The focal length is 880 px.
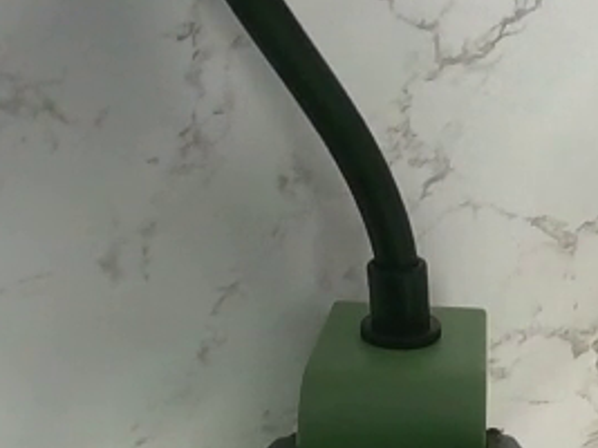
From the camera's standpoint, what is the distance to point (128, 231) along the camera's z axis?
14.9 cm

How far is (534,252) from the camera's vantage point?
0.189 meters

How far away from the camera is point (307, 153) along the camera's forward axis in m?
0.161

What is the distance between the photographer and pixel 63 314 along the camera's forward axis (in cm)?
14.8

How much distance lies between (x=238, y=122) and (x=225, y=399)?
51 millimetres

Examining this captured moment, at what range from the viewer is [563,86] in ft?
0.600

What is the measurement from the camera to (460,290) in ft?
0.599

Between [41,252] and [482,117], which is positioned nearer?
[41,252]

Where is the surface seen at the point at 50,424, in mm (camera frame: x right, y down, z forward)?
(-42, 34, 150)

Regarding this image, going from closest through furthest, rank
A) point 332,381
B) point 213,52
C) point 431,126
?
point 332,381 → point 213,52 → point 431,126

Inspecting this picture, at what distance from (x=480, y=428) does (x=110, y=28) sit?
8.2cm

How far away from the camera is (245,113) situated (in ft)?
0.505

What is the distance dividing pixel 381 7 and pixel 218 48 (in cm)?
3.1

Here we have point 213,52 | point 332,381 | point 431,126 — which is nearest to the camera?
point 332,381

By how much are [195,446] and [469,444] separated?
0.059 m

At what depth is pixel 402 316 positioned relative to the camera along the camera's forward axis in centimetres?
13.8

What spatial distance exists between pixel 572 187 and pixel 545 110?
1.9 cm

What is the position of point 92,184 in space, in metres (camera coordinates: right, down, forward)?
(-0.032, -0.006, 0.146)

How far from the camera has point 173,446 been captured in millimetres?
161

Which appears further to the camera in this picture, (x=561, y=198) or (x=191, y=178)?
(x=561, y=198)

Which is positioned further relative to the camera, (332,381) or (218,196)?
(218,196)

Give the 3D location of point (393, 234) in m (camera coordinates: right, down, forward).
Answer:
(0.015, 0.002, 0.137)

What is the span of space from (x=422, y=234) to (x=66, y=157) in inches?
2.73
